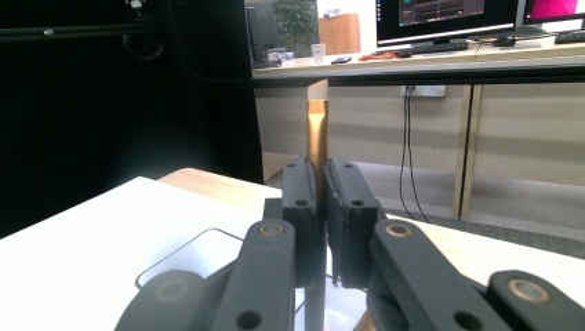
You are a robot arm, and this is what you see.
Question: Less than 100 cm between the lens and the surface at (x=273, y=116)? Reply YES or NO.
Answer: NO

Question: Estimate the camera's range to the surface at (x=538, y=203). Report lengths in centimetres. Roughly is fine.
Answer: 139

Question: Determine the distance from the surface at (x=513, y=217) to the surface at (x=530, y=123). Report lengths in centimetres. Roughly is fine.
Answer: 48

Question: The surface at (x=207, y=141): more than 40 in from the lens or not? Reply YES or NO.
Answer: YES

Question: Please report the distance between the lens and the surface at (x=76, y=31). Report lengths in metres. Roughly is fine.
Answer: 1.15

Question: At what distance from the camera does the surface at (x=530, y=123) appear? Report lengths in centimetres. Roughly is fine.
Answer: 109

